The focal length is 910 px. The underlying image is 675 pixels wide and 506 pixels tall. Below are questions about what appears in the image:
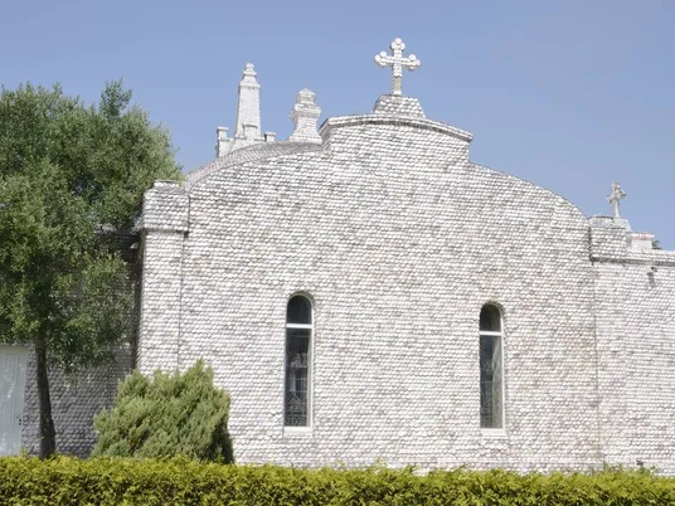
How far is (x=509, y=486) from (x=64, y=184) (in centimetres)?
1144

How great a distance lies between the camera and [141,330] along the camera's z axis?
1810 centimetres

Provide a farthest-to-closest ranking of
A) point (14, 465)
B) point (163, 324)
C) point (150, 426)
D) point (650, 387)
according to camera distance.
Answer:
1. point (650, 387)
2. point (163, 324)
3. point (150, 426)
4. point (14, 465)

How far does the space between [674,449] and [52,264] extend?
14.7 m

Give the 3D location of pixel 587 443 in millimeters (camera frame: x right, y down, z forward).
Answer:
(5644, 4308, 20555)

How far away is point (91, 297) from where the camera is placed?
18.7 meters

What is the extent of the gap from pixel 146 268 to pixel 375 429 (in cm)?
581

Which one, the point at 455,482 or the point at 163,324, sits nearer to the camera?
the point at 455,482

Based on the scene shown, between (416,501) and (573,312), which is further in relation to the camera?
(573,312)

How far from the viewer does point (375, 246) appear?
19.9 m

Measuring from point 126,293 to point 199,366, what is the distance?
14.5ft

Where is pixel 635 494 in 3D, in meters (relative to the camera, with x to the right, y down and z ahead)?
(4.07, 3.30, 12.45)

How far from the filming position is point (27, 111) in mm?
19741

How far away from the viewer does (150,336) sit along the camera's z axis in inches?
710

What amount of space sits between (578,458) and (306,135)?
49.6 ft

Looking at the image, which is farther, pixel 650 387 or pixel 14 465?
pixel 650 387

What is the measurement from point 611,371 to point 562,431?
6.40 ft

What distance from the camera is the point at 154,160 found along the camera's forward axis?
20.6 metres

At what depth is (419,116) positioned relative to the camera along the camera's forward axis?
2107 cm

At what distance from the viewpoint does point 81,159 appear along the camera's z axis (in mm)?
19680

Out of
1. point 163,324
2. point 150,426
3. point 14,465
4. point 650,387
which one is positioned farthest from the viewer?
point 650,387

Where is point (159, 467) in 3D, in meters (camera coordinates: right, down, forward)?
(-2.35, 2.83, 12.00)

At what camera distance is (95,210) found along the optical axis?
19.3 meters
